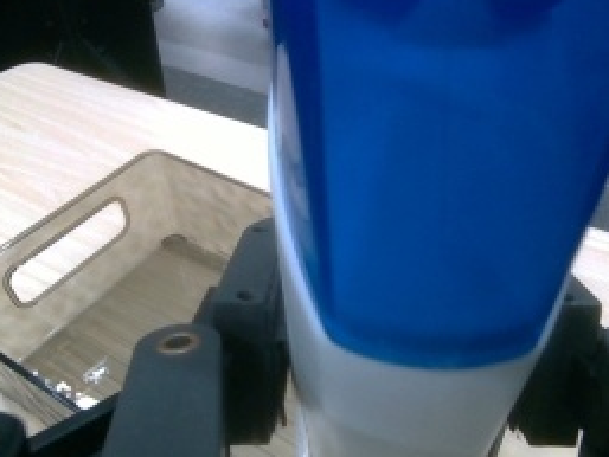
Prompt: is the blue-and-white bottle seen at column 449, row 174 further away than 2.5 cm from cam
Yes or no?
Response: yes

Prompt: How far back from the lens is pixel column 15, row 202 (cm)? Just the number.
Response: 43.2

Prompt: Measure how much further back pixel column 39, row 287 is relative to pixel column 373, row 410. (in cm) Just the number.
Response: 29.9

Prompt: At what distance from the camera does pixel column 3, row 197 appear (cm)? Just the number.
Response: 43.7

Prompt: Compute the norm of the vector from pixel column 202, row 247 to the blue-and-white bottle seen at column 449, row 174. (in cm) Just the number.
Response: 35.1

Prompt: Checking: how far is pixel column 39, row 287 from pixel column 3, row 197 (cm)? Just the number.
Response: 11.9

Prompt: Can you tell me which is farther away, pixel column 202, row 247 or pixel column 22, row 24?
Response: pixel column 22, row 24

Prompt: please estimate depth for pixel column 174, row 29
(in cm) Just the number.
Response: 227.4

